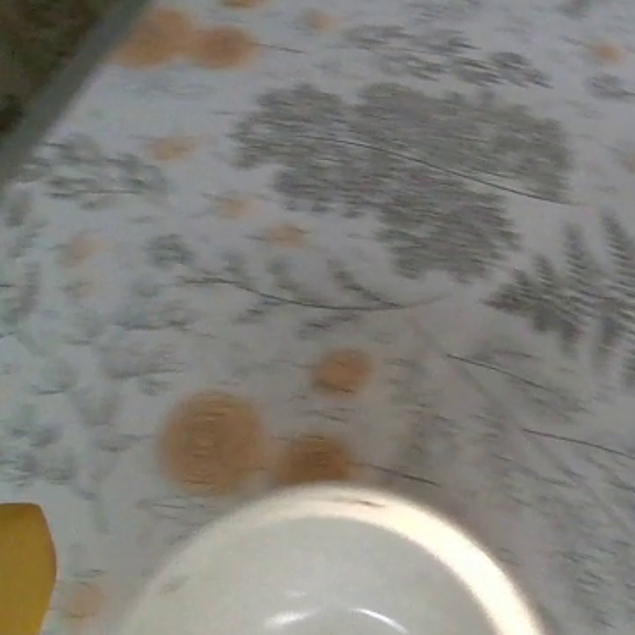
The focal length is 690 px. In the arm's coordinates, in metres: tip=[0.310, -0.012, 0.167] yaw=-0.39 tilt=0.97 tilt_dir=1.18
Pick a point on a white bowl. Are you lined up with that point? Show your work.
White bowl: at (340, 598)
Going straight down, the gripper lands at: (393, 608)
Gap right in the picture ≈ -0.017 m
Gap up in the picture ≈ 0.004 m
Picture right, in the arm's axes = (cos(yaw), sin(yaw)) = (cos(-0.39), sin(-0.39)) = (0.925, -0.380)
Picture up, in the arm's axes = (-sin(yaw), cos(yaw)) = (0.380, 0.925)
Move = gap right * picture right + gap up * picture up = -0.017 * (0.925, -0.380) + 0.004 * (0.380, 0.925) = (-0.014, 0.010) m
Goal = tip + move = (0.310, -0.012) + (-0.014, 0.010) = (0.296, -0.002) m
Length of the move = sqrt((-0.014)^2 + 0.010^2) = 0.017 m
Lined up (within 0.02 m)? 0.017 < 0.02, so yes
